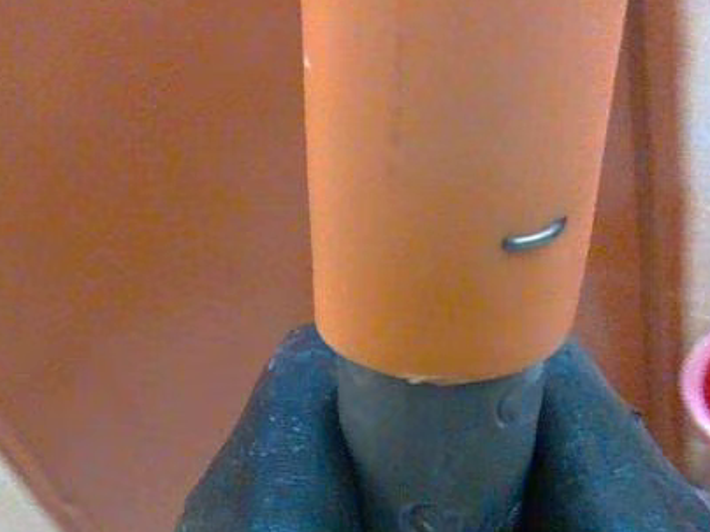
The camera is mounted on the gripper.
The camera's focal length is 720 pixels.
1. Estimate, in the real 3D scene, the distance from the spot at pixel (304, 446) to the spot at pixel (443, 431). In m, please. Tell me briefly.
Approximately 0.013 meters.
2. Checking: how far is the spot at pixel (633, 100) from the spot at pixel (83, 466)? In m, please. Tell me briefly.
Close to 0.752 meters.
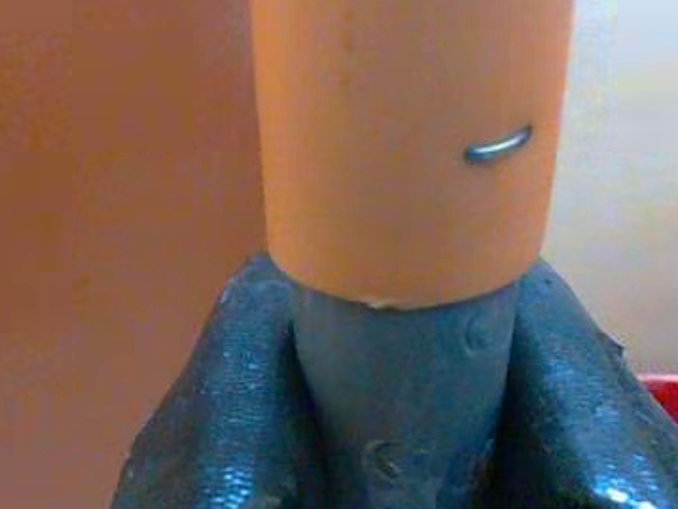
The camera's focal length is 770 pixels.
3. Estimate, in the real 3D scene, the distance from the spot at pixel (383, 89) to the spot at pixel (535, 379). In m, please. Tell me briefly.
Approximately 0.029 meters.
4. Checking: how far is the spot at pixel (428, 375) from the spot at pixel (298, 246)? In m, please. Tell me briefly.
Close to 0.015 meters.
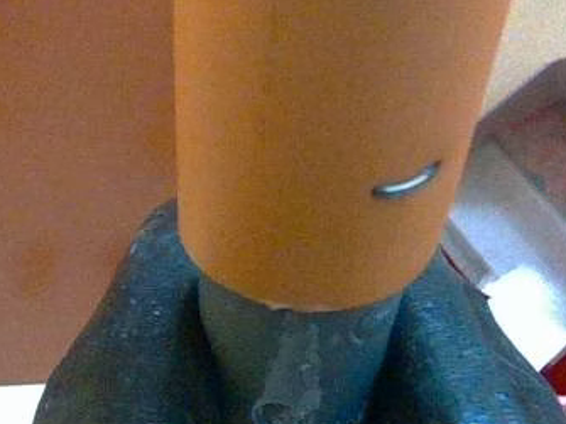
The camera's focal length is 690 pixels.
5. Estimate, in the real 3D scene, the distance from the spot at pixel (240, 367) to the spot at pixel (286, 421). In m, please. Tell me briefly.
Approximately 0.009 meters.
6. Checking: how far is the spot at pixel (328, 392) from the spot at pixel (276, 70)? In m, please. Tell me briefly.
Close to 0.032 meters.
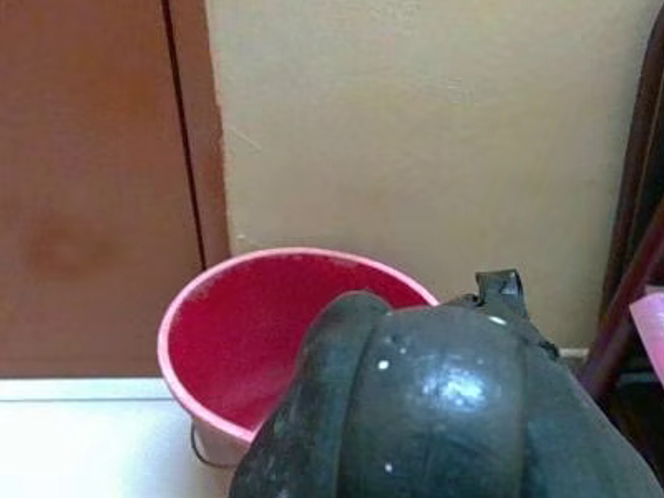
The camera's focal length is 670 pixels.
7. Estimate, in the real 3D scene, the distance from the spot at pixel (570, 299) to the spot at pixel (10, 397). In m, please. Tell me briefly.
Approximately 0.757 meters.
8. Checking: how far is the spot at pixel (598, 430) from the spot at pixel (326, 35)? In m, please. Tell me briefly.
Close to 0.628 meters.
